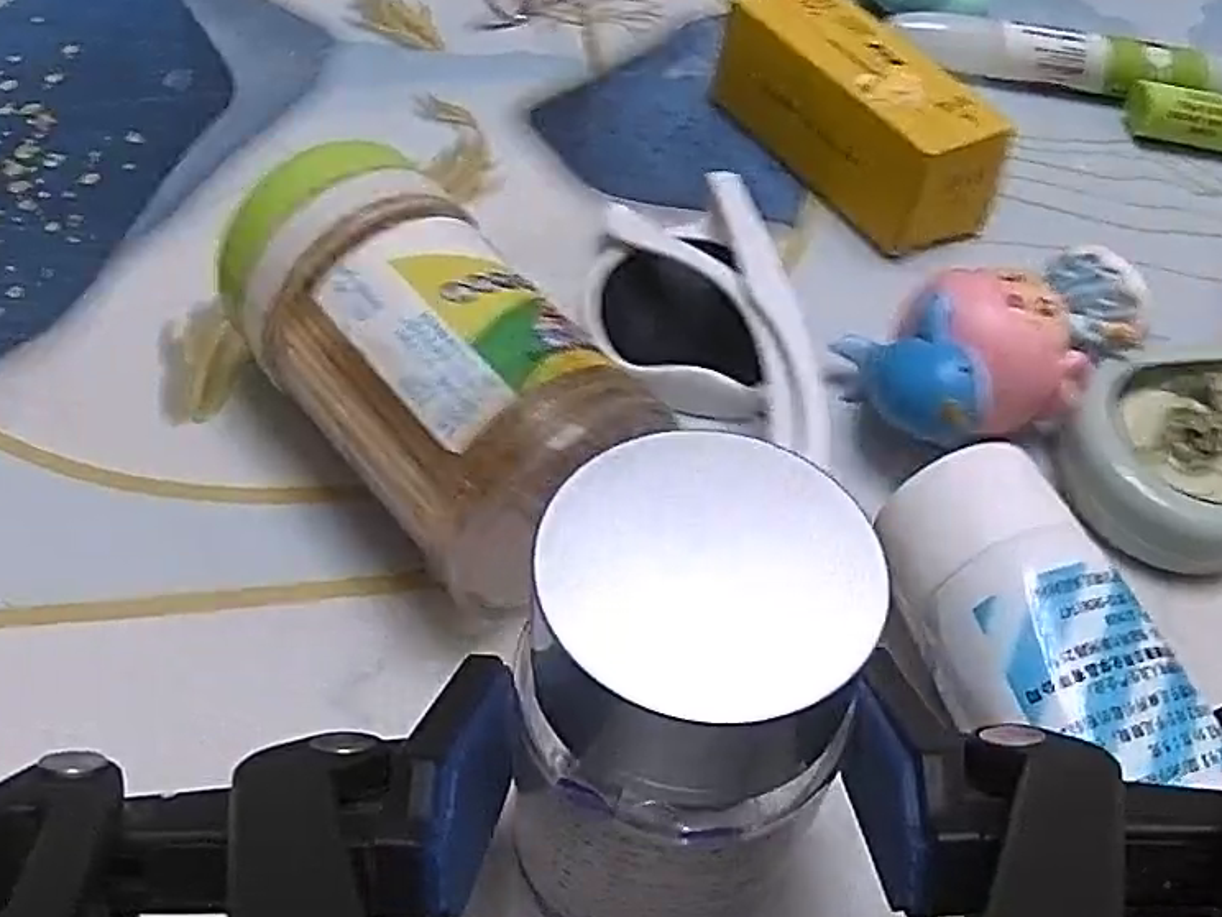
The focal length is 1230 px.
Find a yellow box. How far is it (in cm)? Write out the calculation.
Position in the image: (861, 114)
Edges: (729, 2), (986, 221)
Size in the image = sqrt((986 - 729)^2 + (221 - 2)^2) = 338 px
Physical size: about 8.2 cm
Distance = focal length * physical size / size in the image = 1230 * 8.2 / 338 = 29.8 cm
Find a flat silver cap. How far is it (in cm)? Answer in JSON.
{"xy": [710, 577], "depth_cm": 12.1}
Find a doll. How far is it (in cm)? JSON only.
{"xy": [994, 337], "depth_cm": 22.6}
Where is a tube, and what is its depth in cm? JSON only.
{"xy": [1035, 590], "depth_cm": 16.7}
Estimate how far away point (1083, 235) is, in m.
0.302
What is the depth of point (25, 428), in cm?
21.1
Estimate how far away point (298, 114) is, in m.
0.286
